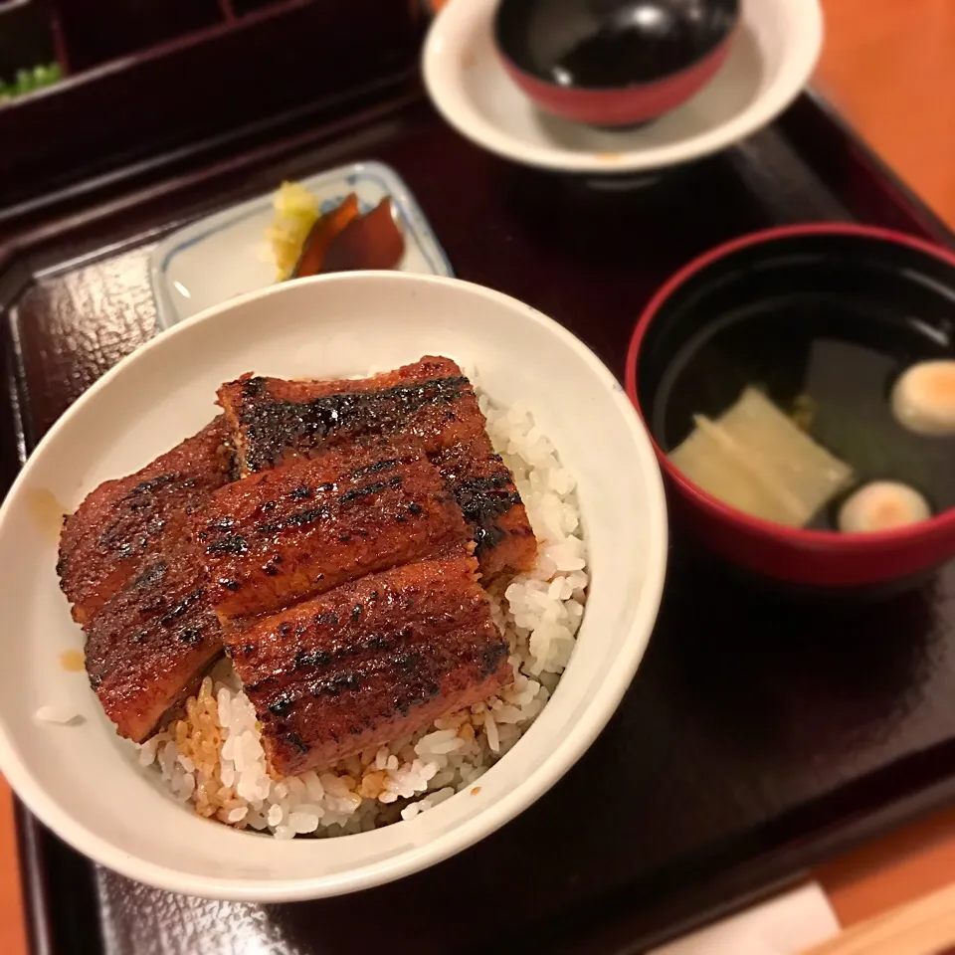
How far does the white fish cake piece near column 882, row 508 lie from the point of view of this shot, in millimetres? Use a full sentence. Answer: From the viewpoint of this photo, the white fish cake piece near column 882, row 508 is 327mm away.
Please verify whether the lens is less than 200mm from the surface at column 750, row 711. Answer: No.
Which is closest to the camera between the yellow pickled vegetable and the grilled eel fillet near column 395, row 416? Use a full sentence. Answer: In the depth comparison of the yellow pickled vegetable and the grilled eel fillet near column 395, row 416, the closer one is the grilled eel fillet.
